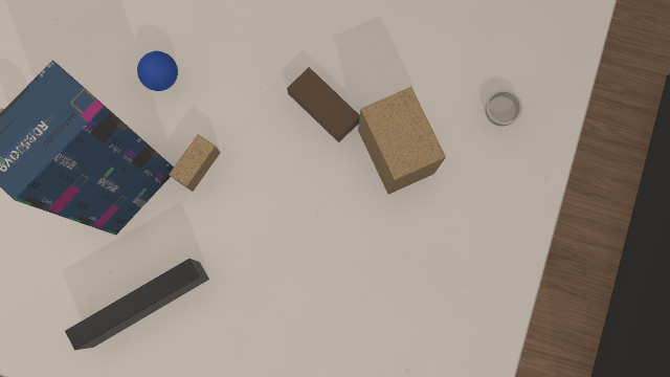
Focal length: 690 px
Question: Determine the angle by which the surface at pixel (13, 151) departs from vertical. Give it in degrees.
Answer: about 90°

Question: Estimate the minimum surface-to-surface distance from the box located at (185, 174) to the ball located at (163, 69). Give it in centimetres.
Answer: about 6.6cm

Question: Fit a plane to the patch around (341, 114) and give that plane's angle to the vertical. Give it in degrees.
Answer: about 90°

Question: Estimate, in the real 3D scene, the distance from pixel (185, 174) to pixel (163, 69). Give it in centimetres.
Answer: about 11.5cm

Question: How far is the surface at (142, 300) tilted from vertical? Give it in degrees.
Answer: about 90°

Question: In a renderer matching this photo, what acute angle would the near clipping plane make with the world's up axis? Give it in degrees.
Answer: about 80°

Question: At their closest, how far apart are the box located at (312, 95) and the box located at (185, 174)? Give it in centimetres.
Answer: about 9.8cm

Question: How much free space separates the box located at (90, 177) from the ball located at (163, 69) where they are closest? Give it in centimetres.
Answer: about 5.0cm

